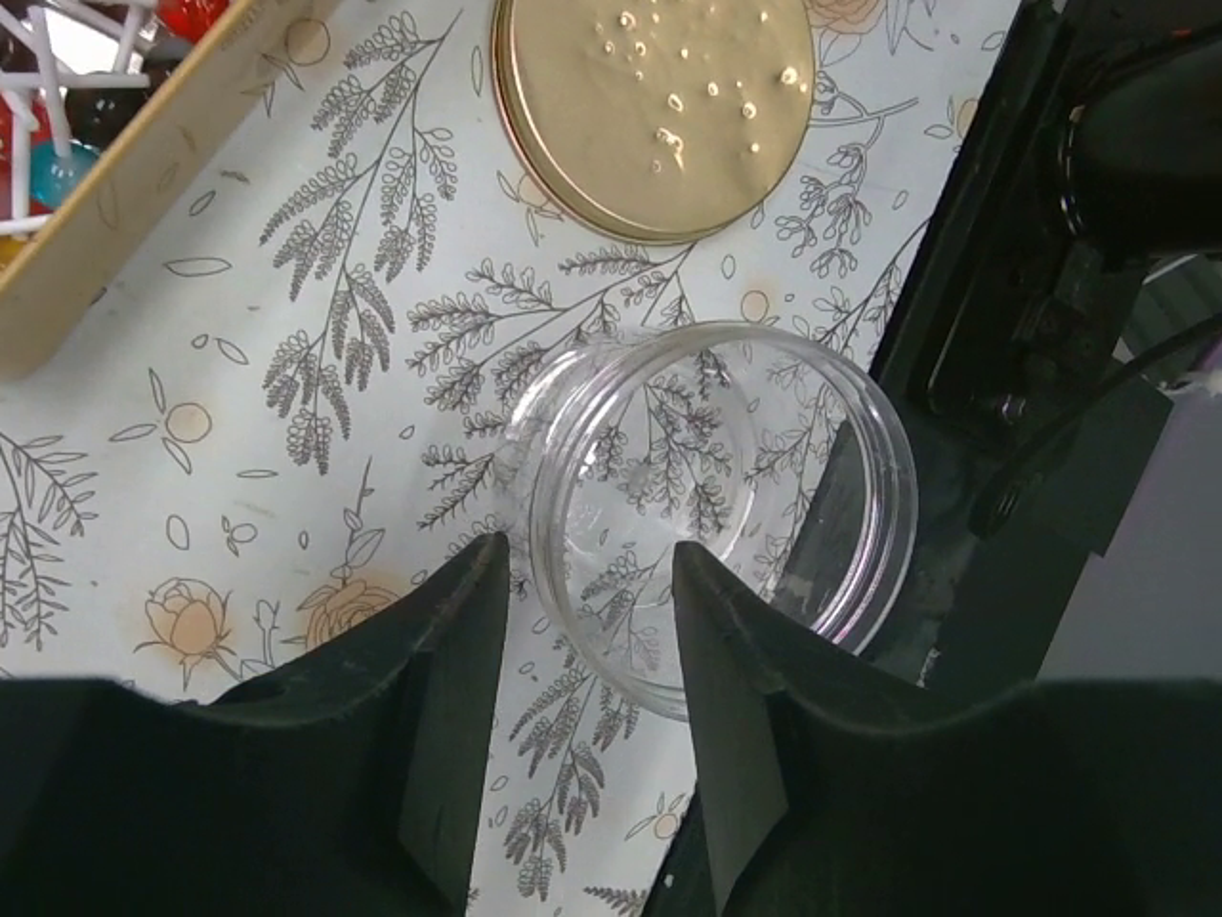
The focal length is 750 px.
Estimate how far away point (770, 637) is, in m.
0.094
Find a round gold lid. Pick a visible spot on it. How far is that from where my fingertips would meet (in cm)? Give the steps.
Where the fingertips would meet: pixel (589, 556), depth ≈ 14.9 cm
Round gold lid: pixel (659, 113), depth ≈ 18.3 cm
Ahead = object depth − fingertip depth = 18.3 − 14.9 = 3.4 cm
Right of the fingertips ≈ 1.7 cm
Down from the fingertips ≈ -10.4 cm
Total distance = √(ahead² + right² + down²) = √(3.4² + 1.7² + (-10.4)²) = 11.1 cm
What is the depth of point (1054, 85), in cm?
23.1
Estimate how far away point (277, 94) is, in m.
0.164
